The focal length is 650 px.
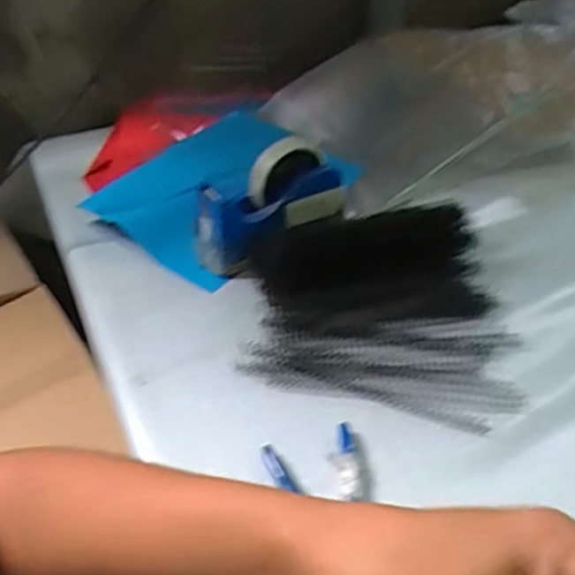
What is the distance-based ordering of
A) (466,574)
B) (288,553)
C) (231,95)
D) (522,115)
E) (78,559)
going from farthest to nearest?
(231,95) → (522,115) → (78,559) → (288,553) → (466,574)

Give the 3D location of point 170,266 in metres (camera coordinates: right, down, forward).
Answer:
(-0.123, -0.022, 0.688)

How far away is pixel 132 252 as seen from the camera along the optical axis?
27.89 inches

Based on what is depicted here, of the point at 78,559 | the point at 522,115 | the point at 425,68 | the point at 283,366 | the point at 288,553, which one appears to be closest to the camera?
the point at 288,553

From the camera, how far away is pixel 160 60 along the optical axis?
845 mm

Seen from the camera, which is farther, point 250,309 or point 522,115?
point 522,115

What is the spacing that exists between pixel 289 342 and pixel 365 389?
8.3 cm

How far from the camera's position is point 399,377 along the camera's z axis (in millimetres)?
566

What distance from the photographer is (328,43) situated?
1172 mm

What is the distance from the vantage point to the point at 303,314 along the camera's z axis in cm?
60.4

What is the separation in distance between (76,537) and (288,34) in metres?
0.958

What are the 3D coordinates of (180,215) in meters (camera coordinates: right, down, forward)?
(-0.114, -0.077, 0.699)

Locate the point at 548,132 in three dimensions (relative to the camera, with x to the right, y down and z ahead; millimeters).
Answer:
(312, -186, 784)

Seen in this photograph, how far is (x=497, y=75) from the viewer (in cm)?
87.3

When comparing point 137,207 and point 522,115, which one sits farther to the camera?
point 522,115

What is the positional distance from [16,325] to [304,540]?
0.654 meters

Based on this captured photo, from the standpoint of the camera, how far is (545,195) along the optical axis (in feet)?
2.703

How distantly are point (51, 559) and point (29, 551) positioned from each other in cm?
1.2

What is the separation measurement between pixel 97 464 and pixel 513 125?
65.6cm

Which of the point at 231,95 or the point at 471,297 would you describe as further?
the point at 231,95

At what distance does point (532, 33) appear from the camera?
0.875 meters

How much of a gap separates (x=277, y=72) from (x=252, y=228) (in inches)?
22.23

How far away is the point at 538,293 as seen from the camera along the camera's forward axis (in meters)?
0.656
